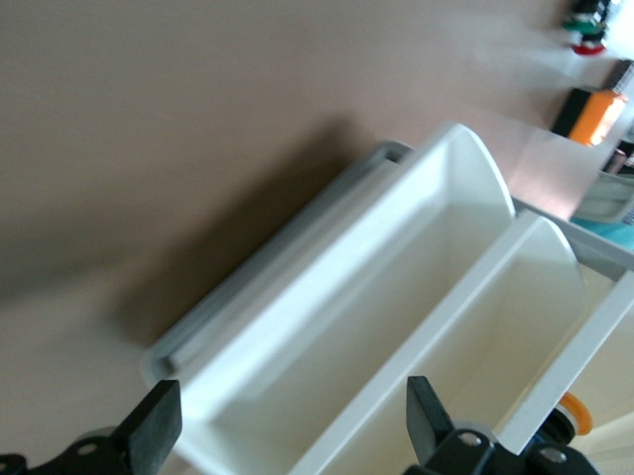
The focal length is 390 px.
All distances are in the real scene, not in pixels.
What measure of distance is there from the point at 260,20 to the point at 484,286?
206mm

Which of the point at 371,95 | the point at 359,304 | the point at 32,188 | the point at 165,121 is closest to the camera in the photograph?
the point at 32,188

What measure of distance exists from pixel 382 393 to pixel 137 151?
0.187m

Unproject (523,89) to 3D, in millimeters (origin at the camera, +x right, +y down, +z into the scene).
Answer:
(260, -195, 486)

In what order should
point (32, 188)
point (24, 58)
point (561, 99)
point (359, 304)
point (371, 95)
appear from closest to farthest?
point (24, 58) < point (32, 188) < point (359, 304) < point (371, 95) < point (561, 99)

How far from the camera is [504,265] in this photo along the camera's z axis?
0.849 ft

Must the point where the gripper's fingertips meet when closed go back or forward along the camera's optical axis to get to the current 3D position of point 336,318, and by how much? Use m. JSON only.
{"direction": "forward", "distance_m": 0.099}

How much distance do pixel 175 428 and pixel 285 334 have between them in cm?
9.9

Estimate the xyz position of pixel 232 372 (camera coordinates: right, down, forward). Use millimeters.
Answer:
(-50, 75, 220)

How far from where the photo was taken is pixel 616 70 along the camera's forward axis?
2.284 feet

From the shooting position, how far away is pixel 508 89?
0.458 m

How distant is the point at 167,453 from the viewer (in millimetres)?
137

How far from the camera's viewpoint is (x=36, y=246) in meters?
0.202

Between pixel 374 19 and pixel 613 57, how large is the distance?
0.613 m

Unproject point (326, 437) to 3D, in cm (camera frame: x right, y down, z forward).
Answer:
(0.3, 10.3, 20.1)

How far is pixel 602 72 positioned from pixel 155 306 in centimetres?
78.7

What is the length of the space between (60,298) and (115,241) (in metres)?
0.046

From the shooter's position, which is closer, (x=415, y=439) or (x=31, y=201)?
(x=415, y=439)

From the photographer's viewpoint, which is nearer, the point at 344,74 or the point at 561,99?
the point at 344,74

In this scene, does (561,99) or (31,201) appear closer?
(31,201)

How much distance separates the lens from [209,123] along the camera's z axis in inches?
8.98

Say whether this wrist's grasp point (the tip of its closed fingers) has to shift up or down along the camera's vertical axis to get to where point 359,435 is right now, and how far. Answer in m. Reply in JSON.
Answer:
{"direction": "down", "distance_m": 0.045}

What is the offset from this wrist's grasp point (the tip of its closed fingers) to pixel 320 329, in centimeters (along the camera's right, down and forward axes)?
(1.1, -0.4, 9.3)

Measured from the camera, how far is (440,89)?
0.363 m

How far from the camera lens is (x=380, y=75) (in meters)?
0.301

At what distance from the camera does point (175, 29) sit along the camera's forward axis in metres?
0.188

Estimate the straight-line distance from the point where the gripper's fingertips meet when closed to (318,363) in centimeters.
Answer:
10.4
